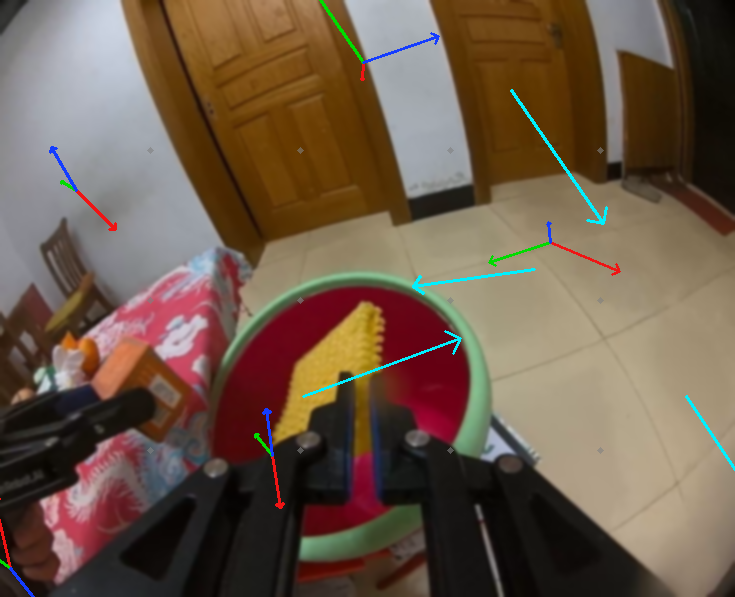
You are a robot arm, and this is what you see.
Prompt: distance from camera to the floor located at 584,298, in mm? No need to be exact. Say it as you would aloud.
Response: eight hundred ten millimetres

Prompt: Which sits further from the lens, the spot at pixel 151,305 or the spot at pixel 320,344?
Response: the spot at pixel 151,305

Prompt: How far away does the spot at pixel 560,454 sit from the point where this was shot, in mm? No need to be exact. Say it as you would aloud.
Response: five hundred eight millimetres

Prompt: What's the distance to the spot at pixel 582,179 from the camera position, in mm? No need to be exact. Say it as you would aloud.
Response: one thousand four hundred fifteen millimetres

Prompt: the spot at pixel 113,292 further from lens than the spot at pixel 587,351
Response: yes

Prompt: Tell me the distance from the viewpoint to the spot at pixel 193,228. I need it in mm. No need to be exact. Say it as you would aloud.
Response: one thousand four hundred six millimetres

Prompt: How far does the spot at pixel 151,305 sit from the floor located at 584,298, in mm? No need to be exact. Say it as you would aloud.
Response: one thousand one hundred thirty-six millimetres

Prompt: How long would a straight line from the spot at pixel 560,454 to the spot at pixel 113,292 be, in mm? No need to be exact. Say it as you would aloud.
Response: two thousand five hundred thirteen millimetres

